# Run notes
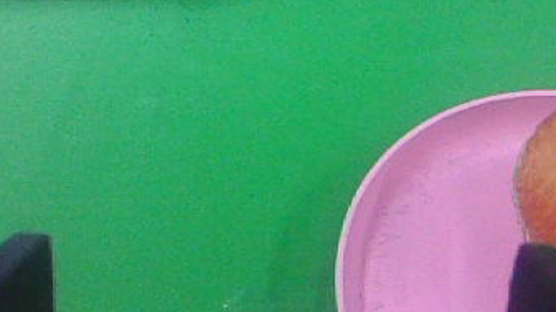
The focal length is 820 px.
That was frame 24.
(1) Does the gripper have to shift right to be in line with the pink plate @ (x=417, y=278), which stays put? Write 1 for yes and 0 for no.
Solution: 1
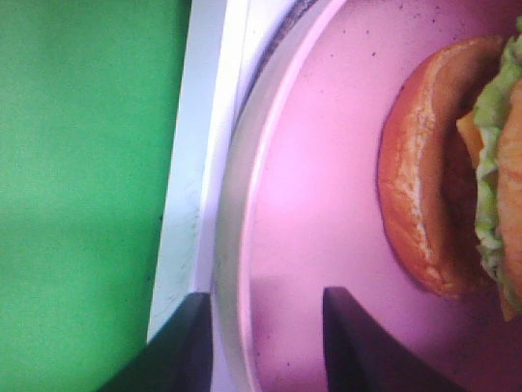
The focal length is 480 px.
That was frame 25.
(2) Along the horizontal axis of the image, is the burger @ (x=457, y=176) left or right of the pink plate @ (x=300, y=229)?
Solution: Right.
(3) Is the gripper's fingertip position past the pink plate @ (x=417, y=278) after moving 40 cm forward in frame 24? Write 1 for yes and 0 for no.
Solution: 1
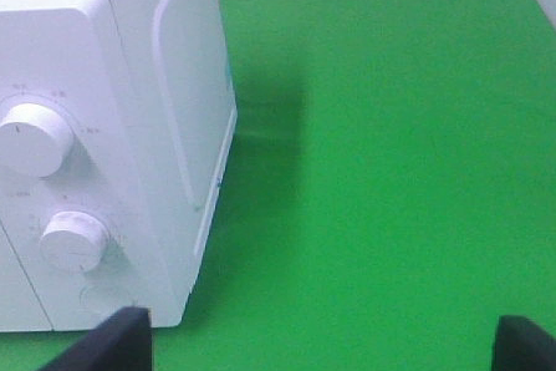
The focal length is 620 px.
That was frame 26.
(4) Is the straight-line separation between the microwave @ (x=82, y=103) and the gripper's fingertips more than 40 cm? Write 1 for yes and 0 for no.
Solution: 0
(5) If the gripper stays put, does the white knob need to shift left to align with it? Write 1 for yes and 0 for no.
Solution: 0
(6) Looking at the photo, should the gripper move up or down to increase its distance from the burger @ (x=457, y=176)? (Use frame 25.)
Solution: Down.
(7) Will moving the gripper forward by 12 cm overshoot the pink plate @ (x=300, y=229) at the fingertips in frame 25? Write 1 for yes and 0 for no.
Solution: 1
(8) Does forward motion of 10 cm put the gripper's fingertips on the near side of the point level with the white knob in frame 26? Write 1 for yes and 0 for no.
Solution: 1
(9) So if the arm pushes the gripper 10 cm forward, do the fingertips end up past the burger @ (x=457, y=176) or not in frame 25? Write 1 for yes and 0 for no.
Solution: 1
